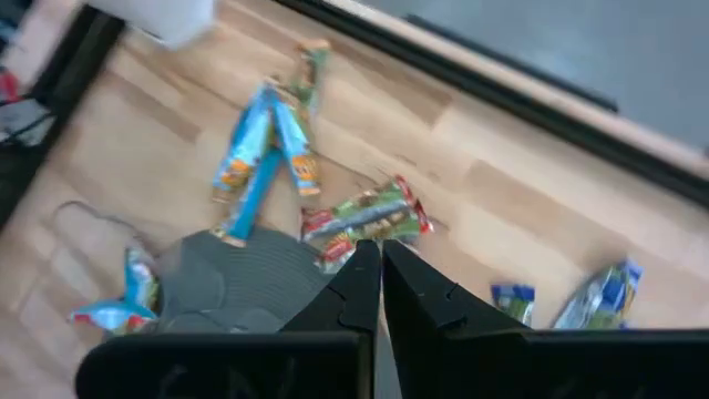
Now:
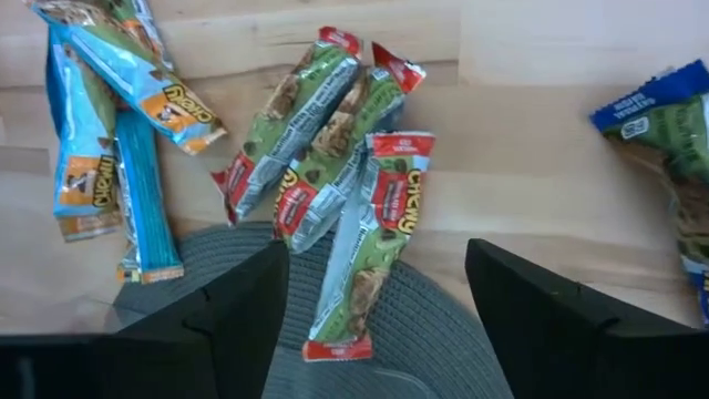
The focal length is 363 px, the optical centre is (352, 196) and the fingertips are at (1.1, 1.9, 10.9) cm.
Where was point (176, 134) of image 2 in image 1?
[300, 181]
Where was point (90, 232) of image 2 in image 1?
[219, 199]
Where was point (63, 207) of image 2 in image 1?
[218, 181]
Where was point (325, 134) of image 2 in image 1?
[373, 226]
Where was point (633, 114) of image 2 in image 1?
[506, 295]
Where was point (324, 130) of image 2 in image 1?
[374, 223]
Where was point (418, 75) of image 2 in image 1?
[429, 229]
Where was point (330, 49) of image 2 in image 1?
[398, 190]
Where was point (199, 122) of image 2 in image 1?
[312, 180]
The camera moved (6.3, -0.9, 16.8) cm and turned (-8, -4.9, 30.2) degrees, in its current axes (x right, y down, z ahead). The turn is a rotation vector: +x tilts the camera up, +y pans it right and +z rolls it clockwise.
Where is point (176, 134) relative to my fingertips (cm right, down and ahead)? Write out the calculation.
In image 1: (300, 181)
Lens distortion: small
Without the rotation = (300, 181) rotated by (8, 4.9, -30.2) degrees = (316, 153)
Parallax in x = 316 − 176 = 140 px
Pixels from centre = 316 − 352 = -36 px
Depth = (focal length × move right − pixels from centre × move ahead) ÷ parallax = (363 × 6.3 − (-36) × 16.8) ÷ 140 = (2286.9 − (-604.8)) ÷ 140 = 2891.7 ÷ 140 = 20.7 cm
Right of the camera = (x − centre x) × depth ÷ focal length = (176 − 352) × 20.7 ÷ 363 = -10.0 cm
Down from the camera = (y − centre y) × depth ÷ focal length = (134 − 196) × 20.7 ÷ 363 = -3.5 cm
From the fingertips = (right, down, depth) − fingertips = (-10.0, -3.5, 20.7) − (1.1, 1.9, 10.9) = (-11.1, -5.4, 9.8) cm
Between the fingers? no
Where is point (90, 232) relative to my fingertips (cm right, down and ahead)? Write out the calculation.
In image 1: (219, 199)
Lens distortion: small
Without the rotation = (219, 199) rotated by (8, 4.9, -30.2) degrees = (258, 208)
Parallax in x = 258 − 90 = 168 px
Pixels from centre = 258 − 352 = -94 px
Depth = (focal length × move right − pixels from centre × move ahead) ÷ parallax = (363 × 6.3 − (-94) × 16.8) ÷ 168 = (2286.9 − (-1579.2)) ÷ 168 = 3866.1 ÷ 168 = 23.0 cm
Right of the camera ≈ -16.8 cm
Down from the camera ≈ 2.3 cm
From the fingertips = (right, down, depth) − fingertips = (-16.8, 2.3, 23.0) − (1.1, 1.9, 10.9) = (-17.9, 0.4, 12.1) cm
Between the fingers? no
